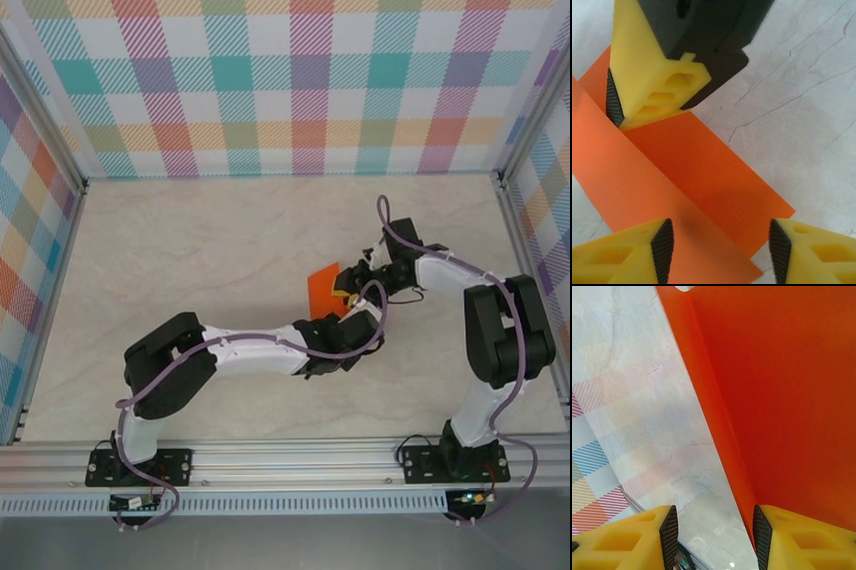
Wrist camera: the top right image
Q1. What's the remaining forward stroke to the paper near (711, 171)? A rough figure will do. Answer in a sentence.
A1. Moving straight along its axis, the tool tip reaches the level of the paper near (711, 171) after 6 centimetres.

